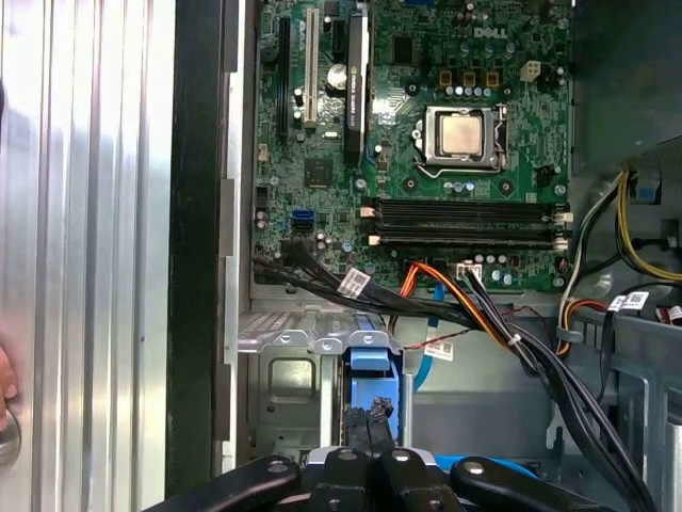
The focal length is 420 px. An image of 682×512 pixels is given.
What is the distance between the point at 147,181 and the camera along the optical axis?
340 millimetres

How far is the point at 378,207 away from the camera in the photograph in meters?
0.311

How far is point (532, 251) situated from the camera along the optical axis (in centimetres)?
32.9

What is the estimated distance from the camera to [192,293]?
0.166 m

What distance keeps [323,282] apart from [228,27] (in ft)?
0.489

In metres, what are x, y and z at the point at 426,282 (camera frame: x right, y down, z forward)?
(0.062, 0.014, 0.303)

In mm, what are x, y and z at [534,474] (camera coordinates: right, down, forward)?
(158, 171, 338)

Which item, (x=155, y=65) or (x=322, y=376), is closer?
(x=322, y=376)

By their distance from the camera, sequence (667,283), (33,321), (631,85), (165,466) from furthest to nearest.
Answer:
(33,321), (667,283), (631,85), (165,466)

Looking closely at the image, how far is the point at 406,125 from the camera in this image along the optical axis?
1.071 ft

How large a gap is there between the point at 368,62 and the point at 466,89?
102mm

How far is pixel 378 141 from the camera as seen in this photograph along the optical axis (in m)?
0.326

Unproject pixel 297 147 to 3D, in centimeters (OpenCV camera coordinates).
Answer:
(-3.2, -8.7, 32.4)

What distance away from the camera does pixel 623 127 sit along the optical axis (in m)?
0.279

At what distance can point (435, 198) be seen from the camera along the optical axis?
325 mm

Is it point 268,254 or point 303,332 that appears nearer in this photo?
point 303,332

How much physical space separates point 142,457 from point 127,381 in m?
0.063

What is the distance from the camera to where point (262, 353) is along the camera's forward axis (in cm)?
33.7

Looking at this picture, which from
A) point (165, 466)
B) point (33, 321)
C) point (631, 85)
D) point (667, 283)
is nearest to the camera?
point (165, 466)

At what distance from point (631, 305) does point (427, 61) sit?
0.221 m

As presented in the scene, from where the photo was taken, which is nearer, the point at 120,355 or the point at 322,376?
the point at 322,376

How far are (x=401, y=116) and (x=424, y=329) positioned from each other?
16.3 cm

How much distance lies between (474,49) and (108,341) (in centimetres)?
37.2
